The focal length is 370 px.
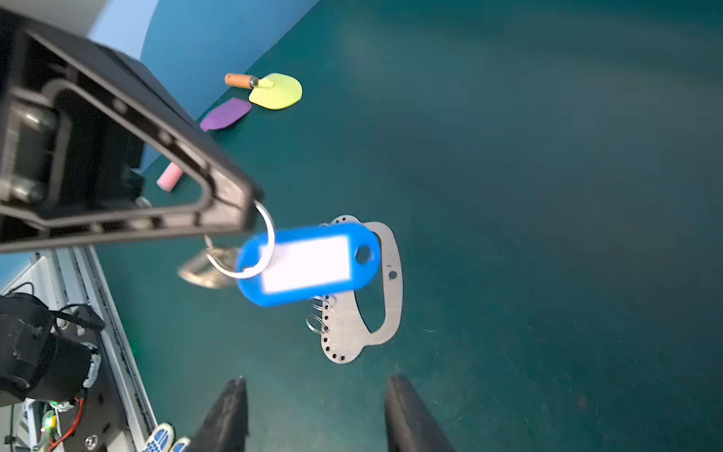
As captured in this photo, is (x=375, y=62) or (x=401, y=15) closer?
(x=375, y=62)

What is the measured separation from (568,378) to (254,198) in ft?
0.95

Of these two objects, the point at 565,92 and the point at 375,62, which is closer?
the point at 565,92

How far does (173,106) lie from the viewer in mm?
114

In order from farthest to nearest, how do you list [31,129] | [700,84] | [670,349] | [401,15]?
[401,15] → [700,84] → [670,349] → [31,129]

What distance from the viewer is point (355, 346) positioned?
1.184 ft

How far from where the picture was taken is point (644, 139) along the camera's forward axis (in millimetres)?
376

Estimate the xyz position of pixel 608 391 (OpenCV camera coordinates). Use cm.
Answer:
(16.8, 10.5, 29.8)

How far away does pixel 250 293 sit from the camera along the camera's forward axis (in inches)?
5.15

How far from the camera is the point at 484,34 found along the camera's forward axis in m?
0.51

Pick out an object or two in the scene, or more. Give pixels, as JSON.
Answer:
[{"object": "small silver key", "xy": [201, 270]}, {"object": "split ring", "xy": [271, 236]}, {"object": "blue-and-white tag", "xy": [306, 265]}]

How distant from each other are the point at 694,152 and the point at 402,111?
0.28m

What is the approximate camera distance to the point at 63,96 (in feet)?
0.32

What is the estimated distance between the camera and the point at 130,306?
18.61 inches

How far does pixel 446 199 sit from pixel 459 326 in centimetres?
12.5

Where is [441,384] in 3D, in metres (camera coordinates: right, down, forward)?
(0.061, 0.118, 0.327)

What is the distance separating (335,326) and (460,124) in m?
0.26

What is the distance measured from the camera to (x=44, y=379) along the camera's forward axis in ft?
1.20
